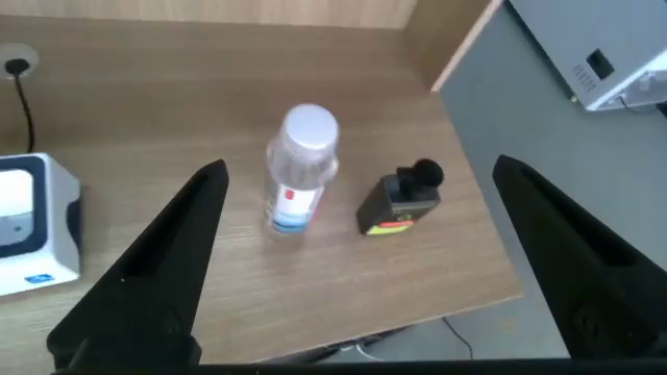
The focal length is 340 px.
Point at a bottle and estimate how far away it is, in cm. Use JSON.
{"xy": [300, 171], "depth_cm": 25.1}
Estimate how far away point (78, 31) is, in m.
0.46
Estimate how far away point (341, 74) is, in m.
0.55
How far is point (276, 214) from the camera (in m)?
0.31
